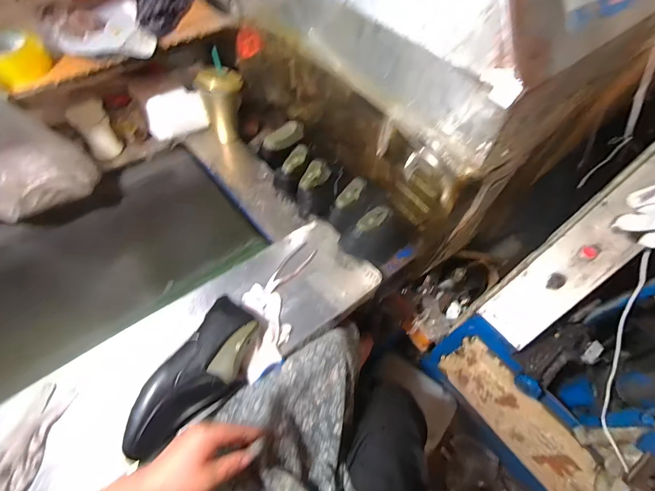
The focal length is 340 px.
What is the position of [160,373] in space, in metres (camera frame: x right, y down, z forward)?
(-0.264, 0.201, 0.532)

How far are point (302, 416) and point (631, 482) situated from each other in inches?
19.44

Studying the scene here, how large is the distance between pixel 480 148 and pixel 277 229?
1.579 feet

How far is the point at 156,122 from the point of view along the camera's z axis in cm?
93.5

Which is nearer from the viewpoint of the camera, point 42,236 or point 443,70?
point 443,70

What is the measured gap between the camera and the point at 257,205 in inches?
33.58

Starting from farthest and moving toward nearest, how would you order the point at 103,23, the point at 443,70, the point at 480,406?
the point at 480,406 → the point at 103,23 → the point at 443,70

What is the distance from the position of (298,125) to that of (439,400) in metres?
1.02

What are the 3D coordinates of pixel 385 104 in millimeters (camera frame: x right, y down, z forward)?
(109, -264, 633)

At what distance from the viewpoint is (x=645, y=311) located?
107.8 centimetres

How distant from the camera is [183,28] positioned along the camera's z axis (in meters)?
0.80

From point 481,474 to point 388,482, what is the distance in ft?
2.63

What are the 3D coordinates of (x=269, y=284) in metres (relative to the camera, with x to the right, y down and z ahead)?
(-0.124, 0.084, 0.716)

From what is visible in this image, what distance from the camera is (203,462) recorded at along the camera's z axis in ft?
1.27

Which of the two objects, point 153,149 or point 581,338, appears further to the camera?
point 153,149

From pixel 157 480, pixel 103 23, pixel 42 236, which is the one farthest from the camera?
pixel 42 236

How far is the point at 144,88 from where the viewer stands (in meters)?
0.89

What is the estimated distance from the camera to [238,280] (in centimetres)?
70.9

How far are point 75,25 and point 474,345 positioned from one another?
4.056 feet

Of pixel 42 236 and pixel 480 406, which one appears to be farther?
pixel 480 406

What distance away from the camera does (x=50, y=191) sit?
0.71 meters

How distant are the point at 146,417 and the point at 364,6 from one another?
72.0 cm

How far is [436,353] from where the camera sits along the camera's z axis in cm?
116.2
